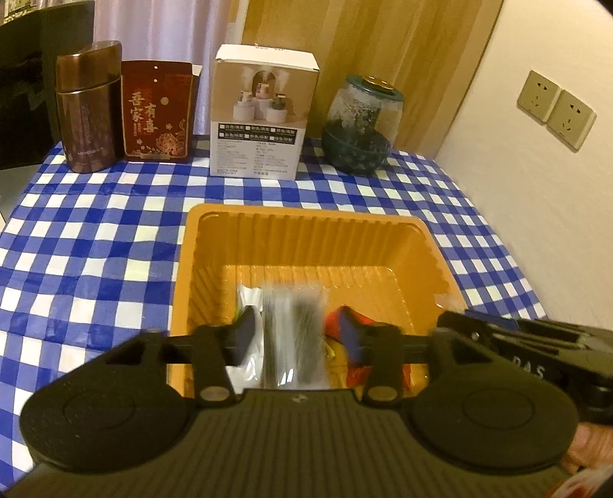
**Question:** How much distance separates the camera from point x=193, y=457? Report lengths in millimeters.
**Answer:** 39 millimeters

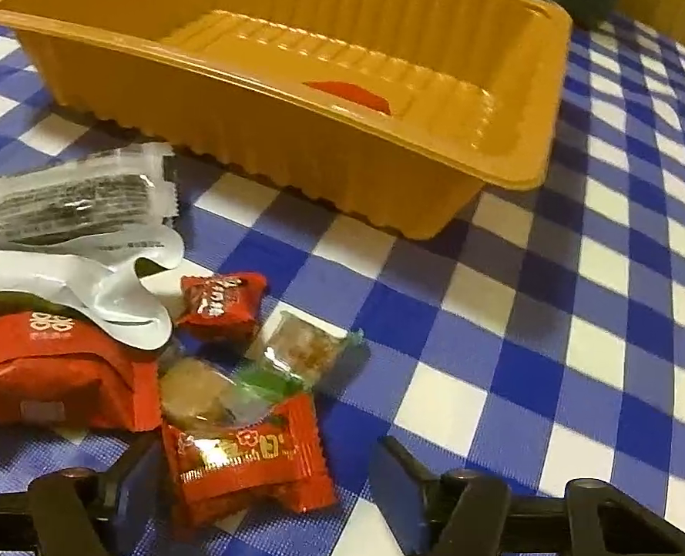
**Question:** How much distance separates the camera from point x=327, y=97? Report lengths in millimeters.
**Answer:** 191 millimeters

